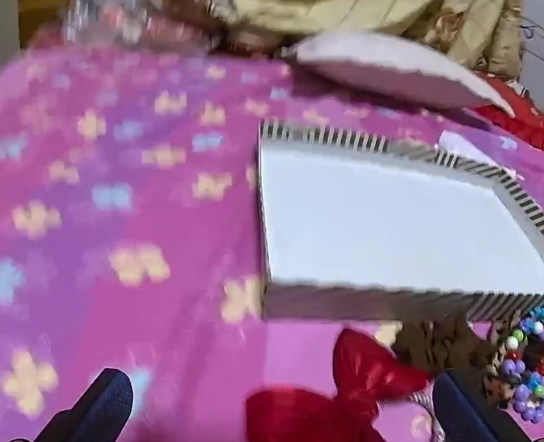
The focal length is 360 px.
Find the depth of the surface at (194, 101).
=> 473 millimeters.
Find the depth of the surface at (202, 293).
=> 227 millimeters.
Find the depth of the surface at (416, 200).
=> 365 millimeters.
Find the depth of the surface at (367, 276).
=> 264 millimeters.
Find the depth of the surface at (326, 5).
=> 869 millimeters.
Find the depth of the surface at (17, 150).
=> 334 millimeters.
